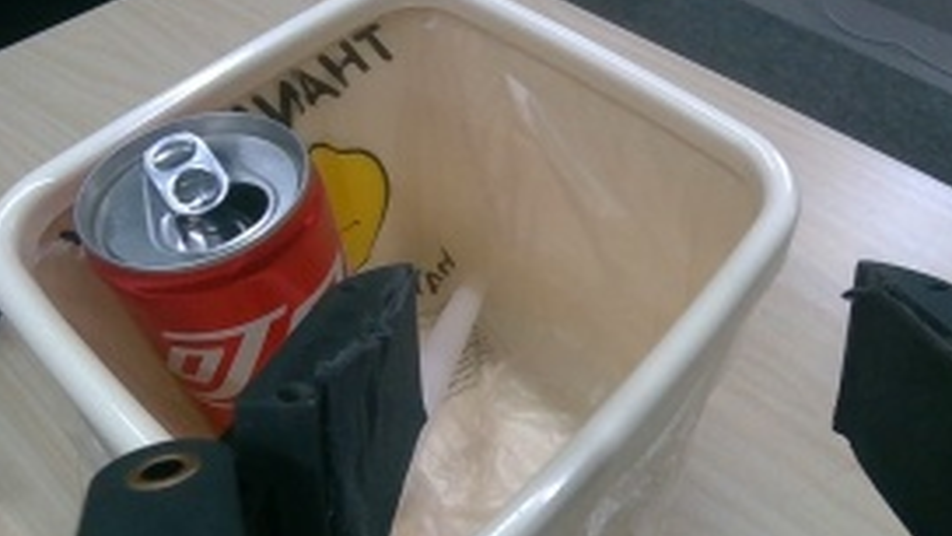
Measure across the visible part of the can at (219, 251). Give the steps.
True size ≈ 5.3 cm
Edge pixels: (133, 317), (317, 177)
Apparent size = √((317 - 133)² + (317 - 177)²) = 231 px
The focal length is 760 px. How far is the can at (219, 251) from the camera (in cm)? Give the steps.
Distance = focal length · true size / apparent size = 760 · 5.3 / 231 = 17.4 cm
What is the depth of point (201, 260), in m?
0.168
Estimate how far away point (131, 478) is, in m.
0.063
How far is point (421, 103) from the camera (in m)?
0.277
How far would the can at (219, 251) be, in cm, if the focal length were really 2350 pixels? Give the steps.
Distance = focal length · true size / apparent size = 2350 · 5.3 / 231 = 53.9 cm
